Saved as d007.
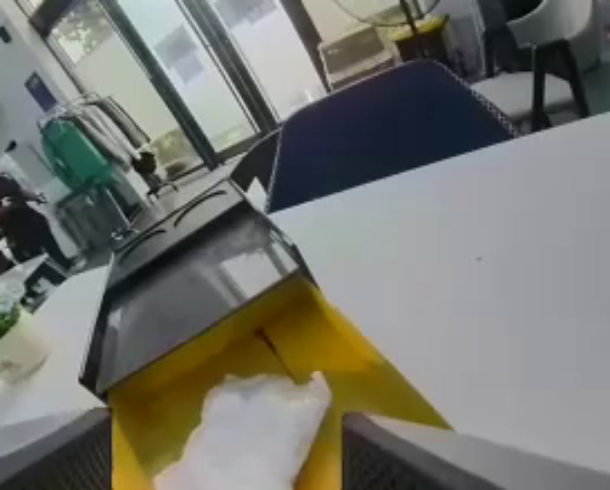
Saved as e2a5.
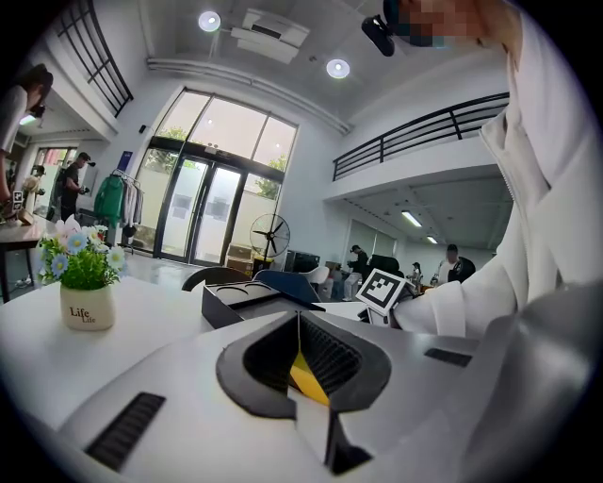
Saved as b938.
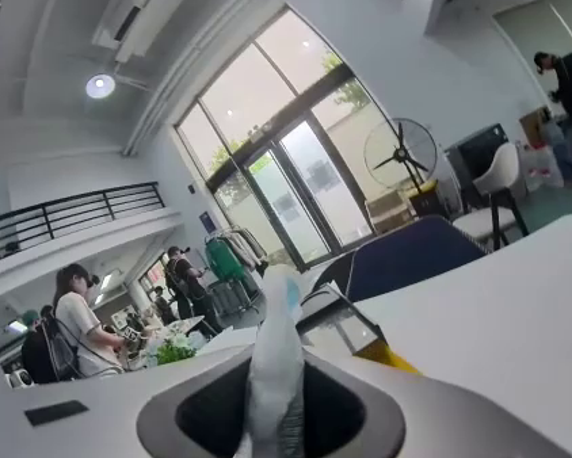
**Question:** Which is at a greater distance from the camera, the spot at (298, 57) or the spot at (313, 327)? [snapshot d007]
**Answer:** the spot at (298, 57)

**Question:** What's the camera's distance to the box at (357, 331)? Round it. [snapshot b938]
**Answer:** 0.3 meters

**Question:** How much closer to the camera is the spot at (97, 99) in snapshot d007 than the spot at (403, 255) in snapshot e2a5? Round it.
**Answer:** 2.9 meters

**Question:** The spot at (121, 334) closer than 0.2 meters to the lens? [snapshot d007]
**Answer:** no

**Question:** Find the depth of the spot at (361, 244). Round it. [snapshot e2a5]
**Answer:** 4.7 meters

